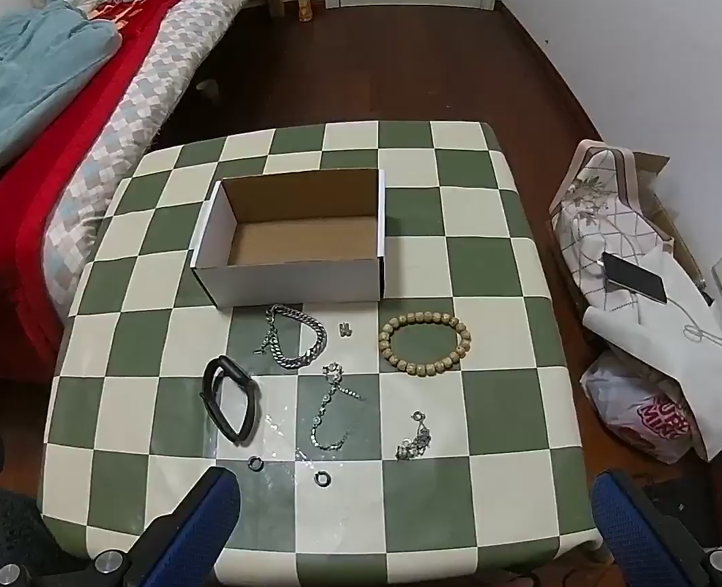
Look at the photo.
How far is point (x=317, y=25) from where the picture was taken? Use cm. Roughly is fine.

185 cm.

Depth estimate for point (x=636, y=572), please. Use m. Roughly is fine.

0.06 m.

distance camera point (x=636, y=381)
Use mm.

650 mm.

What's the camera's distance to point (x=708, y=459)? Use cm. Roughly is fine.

54 cm.

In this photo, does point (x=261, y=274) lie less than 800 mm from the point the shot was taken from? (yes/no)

Yes.

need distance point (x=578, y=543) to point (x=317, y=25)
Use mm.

2290 mm.

